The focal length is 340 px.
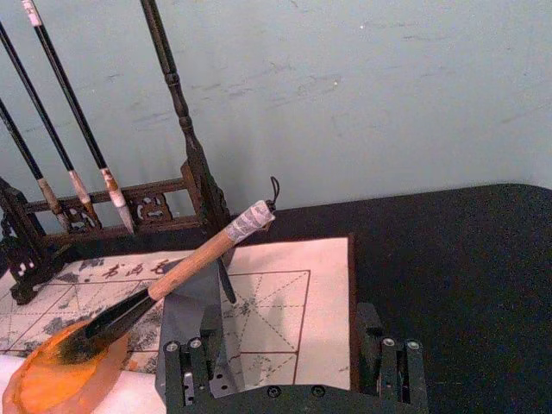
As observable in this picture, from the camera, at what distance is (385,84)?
1.256 feet

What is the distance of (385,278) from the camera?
1.018 ft

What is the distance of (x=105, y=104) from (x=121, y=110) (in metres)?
0.02

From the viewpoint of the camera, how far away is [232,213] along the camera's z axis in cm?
50.3

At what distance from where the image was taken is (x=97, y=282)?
41.4 centimetres

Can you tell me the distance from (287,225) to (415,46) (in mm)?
248

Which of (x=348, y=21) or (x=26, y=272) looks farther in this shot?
(x=26, y=272)

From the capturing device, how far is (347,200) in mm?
461

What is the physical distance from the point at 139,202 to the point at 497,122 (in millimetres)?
413

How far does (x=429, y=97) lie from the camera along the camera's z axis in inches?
15.01

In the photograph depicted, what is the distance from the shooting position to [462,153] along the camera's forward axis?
0.40m

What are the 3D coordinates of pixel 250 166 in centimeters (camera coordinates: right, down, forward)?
(-3.2, -5.6, 46.1)

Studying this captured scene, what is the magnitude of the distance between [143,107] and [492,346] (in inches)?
17.74

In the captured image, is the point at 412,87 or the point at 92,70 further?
the point at 92,70

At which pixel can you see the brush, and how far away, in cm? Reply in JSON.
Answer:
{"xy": [194, 263], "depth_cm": 23.5}

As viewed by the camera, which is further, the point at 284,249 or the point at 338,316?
the point at 284,249

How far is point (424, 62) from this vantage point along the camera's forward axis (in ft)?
1.20

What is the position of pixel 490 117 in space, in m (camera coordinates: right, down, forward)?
(0.245, -0.101, 0.381)
